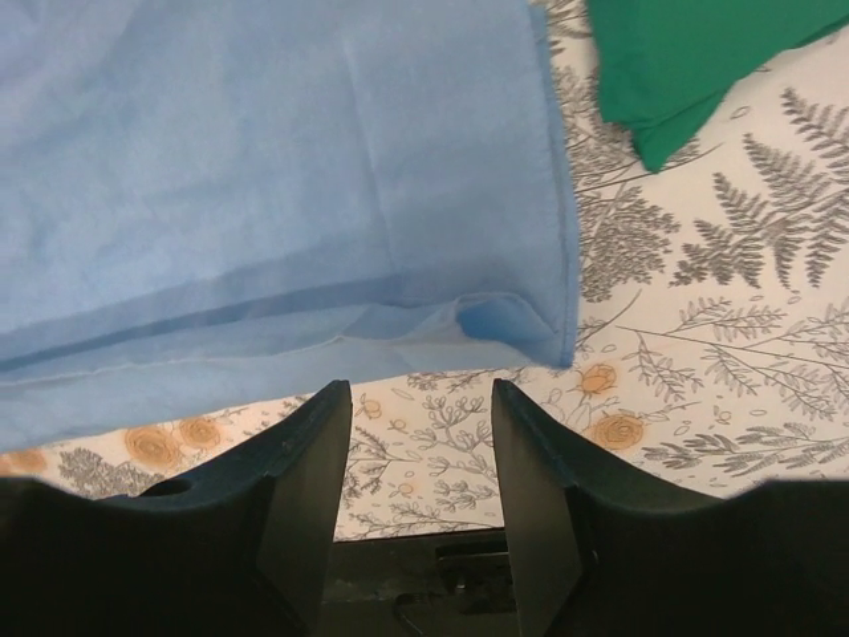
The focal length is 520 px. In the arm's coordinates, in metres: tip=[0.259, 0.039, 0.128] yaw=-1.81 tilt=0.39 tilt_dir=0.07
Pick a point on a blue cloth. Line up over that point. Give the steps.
Blue cloth: pixel (267, 199)
Going straight down, the gripper lands at: (451, 252)
Offset right in the image ≈ -0.087 m
Offset up in the image ≈ 0.022 m
Image right, in the arm's axes = (cos(yaw), sin(yaw)) = (cos(-1.81), sin(-1.81)) = (-0.237, -0.972)
Image up, in the arm's axes = (-sin(yaw), cos(yaw)) = (0.972, -0.237)
Move = offset right × image right + offset up × image up = -0.087 × (-0.237, -0.972) + 0.022 × (0.972, -0.237) = (0.042, 0.079) m
Goal = tip + move = (0.259, 0.039) + (0.042, 0.079) = (0.301, 0.118) m
Distance to move = √(0.042² + 0.079²) = 0.089 m
Lined up already (within 0.02 m)? 0.089 ≥ 0.02, so no
